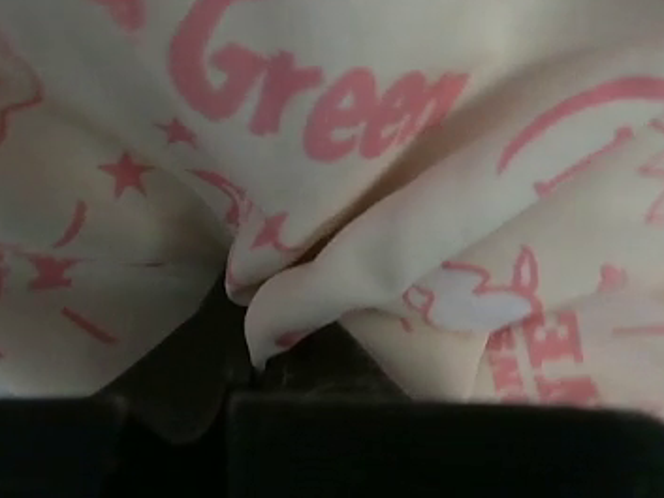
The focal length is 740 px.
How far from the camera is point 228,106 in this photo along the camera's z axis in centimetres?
11.2

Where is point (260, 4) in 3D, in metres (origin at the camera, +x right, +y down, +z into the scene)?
(-0.011, -0.036, 0.106)

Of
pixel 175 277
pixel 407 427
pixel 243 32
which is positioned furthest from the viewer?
pixel 175 277

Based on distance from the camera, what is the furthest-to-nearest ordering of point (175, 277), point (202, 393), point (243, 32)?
point (175, 277) → point (243, 32) → point (202, 393)

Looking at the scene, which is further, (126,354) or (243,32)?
(126,354)

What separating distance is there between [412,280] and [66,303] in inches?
2.35

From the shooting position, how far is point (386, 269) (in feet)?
0.39

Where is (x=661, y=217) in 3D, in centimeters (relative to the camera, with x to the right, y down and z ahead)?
(6.4, -0.6, 14.5)

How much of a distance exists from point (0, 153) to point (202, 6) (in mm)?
40

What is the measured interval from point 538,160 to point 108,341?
0.262ft

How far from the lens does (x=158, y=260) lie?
0.13 m

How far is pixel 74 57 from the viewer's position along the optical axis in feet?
0.35

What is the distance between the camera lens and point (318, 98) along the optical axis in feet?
0.37

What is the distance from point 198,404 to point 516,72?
0.08 metres

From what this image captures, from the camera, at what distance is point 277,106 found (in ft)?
0.37

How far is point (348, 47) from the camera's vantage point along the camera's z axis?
0.365 ft

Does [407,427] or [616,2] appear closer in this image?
[407,427]

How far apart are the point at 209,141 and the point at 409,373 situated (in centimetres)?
5.4

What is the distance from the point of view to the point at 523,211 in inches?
5.26

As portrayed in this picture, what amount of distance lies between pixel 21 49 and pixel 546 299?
10.2 cm

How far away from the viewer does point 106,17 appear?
105 millimetres

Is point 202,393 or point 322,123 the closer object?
point 202,393

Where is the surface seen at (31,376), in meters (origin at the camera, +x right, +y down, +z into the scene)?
(-0.052, 0.022, 0.127)
